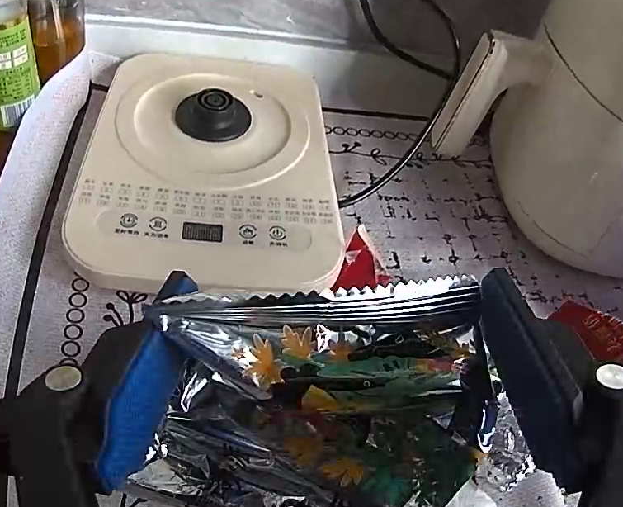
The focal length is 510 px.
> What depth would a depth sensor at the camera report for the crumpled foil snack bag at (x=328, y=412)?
That's 11.2 cm.
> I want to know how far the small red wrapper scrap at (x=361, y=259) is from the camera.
Close to 30.4 cm.
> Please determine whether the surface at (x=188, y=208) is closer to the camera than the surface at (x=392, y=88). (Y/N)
Y
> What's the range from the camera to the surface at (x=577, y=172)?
Maybe 31.8 cm.
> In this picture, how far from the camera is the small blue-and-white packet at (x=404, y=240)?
I'd need a view that shows the small blue-and-white packet, and this one doesn't.
